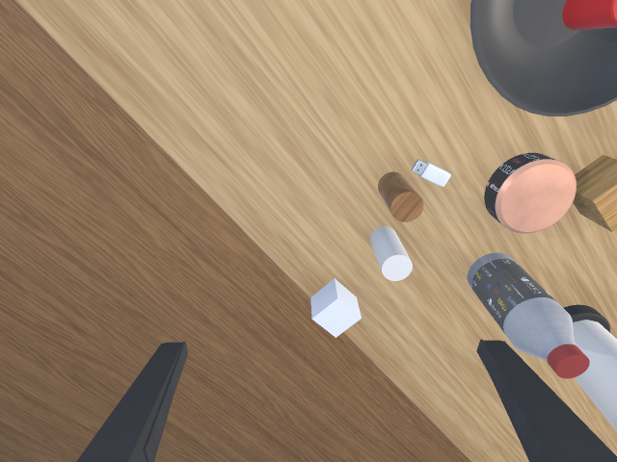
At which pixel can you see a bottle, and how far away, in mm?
[527, 314], 364 mm

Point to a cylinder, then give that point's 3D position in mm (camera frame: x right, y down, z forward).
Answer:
(400,197), at (88, -32, 353)

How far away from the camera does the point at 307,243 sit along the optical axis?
0.445 m

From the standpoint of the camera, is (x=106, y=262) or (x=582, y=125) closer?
(x=582, y=125)

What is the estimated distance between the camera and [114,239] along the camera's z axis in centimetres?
140.8

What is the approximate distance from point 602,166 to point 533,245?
113mm

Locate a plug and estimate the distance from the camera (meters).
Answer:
(431,172), 0.398 meters

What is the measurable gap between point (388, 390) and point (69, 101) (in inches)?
70.48

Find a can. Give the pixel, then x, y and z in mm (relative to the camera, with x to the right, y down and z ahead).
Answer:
[529, 192], at (232, -40, 386)

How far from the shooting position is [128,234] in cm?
140.1

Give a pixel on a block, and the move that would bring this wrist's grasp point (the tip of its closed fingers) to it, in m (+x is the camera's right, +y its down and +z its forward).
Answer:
(335, 308), offset (0.024, 0.057, 0.325)

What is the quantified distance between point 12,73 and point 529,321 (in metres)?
1.500

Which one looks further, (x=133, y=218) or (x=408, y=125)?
(x=133, y=218)

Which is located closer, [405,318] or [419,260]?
[419,260]

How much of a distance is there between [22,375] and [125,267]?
0.833 metres

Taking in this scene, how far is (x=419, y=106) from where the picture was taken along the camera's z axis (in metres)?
0.378

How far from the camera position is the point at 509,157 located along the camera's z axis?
1.328ft

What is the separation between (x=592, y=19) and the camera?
1.017 feet

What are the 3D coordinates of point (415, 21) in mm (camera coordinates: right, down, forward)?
(101, -196, 344)

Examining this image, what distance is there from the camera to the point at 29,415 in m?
1.822

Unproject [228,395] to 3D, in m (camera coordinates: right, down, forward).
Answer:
(-0.389, 0.804, 1.801)

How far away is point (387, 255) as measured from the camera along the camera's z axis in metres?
0.383
